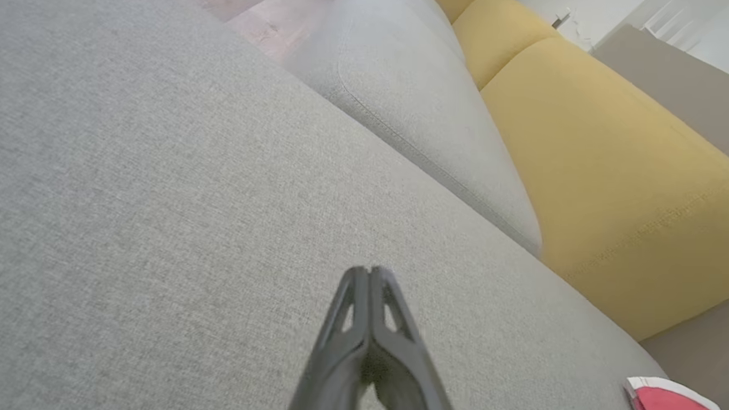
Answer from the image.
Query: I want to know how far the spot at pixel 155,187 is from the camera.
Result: 212 millimetres.
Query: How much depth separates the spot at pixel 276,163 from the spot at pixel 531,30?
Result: 1412 millimetres.
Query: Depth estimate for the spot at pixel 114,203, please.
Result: 192 millimetres.
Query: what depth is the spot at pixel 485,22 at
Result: 2171 millimetres.
